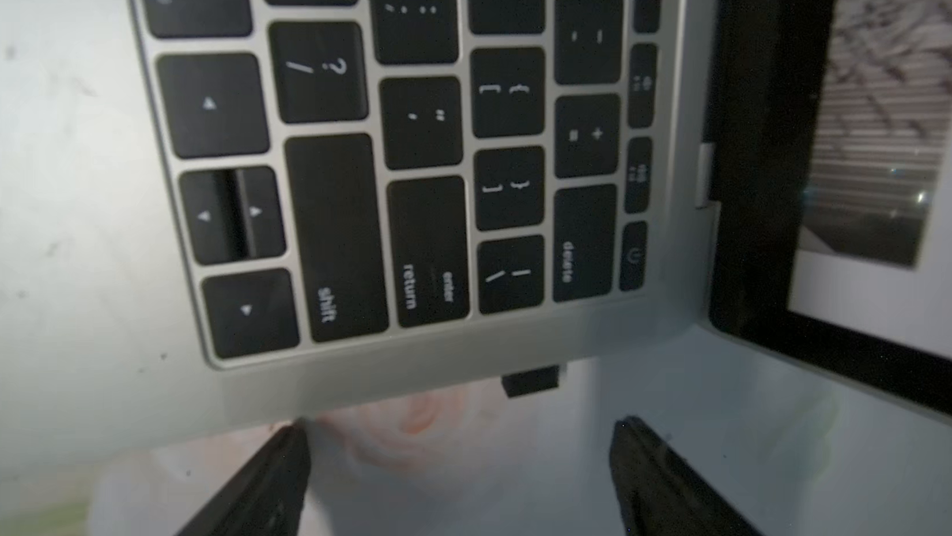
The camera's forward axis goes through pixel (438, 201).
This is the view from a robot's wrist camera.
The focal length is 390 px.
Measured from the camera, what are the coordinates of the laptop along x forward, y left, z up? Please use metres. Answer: [0.070, 0.068, 0.009]
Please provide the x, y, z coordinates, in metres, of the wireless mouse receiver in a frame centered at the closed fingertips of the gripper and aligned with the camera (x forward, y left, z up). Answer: [0.013, -0.022, 0.007]
